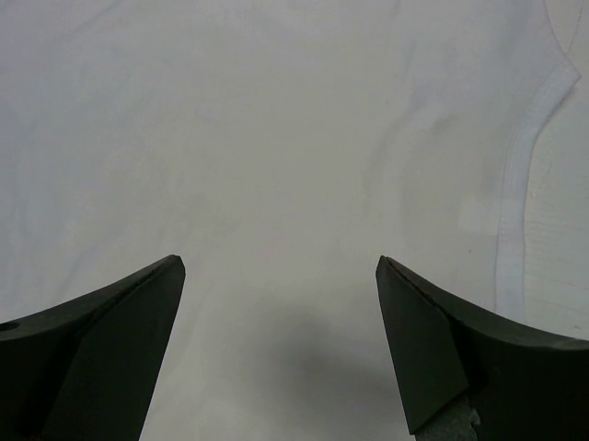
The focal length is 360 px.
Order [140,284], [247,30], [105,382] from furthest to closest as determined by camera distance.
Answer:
[247,30]
[140,284]
[105,382]

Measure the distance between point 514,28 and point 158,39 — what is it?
0.892 ft

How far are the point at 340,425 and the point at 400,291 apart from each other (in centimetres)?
15.7

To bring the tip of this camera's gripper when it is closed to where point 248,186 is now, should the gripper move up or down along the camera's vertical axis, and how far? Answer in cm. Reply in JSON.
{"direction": "up", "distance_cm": 4.6}

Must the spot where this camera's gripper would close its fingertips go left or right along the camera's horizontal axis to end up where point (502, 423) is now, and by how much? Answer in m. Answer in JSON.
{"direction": "right", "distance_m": 0.045}

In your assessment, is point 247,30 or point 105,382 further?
point 247,30

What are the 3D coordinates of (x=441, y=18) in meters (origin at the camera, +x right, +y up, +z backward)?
(0.100, 0.142, -0.244)

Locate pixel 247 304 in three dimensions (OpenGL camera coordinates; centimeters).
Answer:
(-3.4, -5.7, -25.9)

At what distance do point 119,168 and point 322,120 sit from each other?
0.18 m

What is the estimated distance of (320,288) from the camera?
246 millimetres

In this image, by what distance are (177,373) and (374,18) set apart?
29.8cm

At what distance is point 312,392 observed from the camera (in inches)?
9.46

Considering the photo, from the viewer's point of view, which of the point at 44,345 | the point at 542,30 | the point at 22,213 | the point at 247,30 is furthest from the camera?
the point at 22,213

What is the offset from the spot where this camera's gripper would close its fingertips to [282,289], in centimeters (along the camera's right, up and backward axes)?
(-0.3, -2.8, -10.4)

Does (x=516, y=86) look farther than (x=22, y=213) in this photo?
No

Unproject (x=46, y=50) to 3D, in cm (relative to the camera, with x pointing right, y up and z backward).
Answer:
(-23.8, 16.8, -34.1)

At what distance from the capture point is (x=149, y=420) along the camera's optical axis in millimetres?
271

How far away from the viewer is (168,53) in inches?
11.88

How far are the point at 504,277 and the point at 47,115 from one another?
39.9cm

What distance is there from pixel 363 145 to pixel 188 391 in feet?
0.72

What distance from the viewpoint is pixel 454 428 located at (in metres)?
0.08

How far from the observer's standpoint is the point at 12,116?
344mm

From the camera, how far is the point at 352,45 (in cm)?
25.9

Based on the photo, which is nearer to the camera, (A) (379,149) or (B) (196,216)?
(A) (379,149)

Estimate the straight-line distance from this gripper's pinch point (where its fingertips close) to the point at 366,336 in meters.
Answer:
0.12

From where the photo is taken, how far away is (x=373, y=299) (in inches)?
9.29

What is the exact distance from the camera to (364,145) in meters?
0.25
